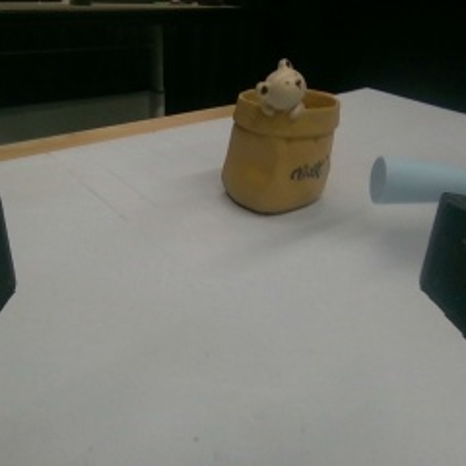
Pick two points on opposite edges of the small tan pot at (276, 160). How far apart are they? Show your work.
Actual size ≈ 7.5 cm
Edges: (230, 140), (329, 159)
Size in the image = sqrt((329 - 230)^2 + (159 - 140)^2) = 101 px
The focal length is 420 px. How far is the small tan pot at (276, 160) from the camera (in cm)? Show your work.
Depth = focal length * actual size / size in the image = 420 * 7.5 / 101 = 31.2 cm
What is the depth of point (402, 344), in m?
0.209
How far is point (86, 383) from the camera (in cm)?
18.3
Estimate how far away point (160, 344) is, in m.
0.204
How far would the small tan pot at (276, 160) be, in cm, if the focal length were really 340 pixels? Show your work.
Depth = focal length * actual size / size in the image = 340 * 7.5 / 101 = 25.2 cm
